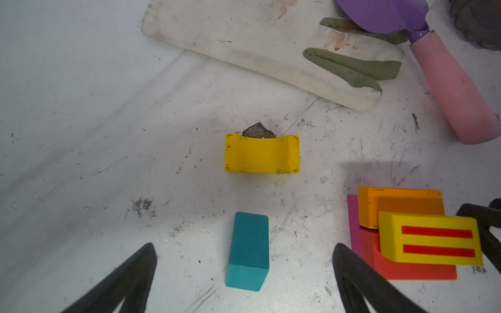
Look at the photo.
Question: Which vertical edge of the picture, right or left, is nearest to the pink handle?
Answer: right

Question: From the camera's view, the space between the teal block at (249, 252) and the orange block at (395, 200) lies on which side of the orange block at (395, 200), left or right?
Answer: left

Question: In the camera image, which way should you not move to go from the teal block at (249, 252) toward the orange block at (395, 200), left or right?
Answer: left

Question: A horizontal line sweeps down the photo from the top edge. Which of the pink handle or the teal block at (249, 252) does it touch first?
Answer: the pink handle

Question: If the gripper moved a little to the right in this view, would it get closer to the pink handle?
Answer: yes

